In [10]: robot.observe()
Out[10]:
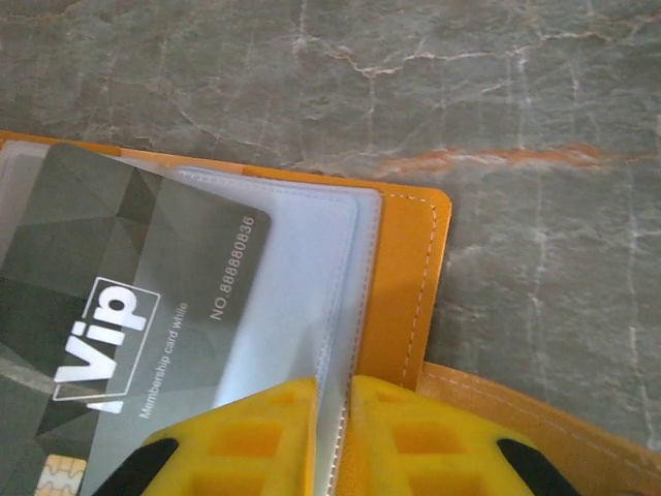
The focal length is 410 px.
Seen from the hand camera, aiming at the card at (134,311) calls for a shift up.
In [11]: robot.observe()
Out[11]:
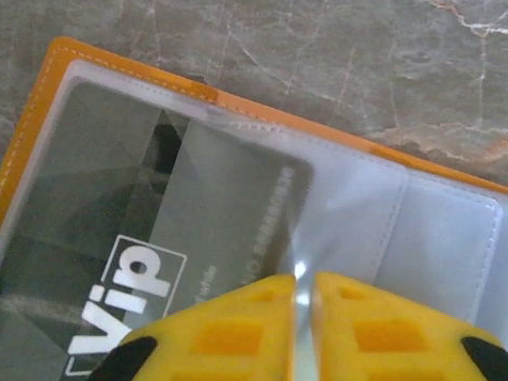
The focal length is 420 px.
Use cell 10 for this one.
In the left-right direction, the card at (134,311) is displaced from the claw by two inches left.
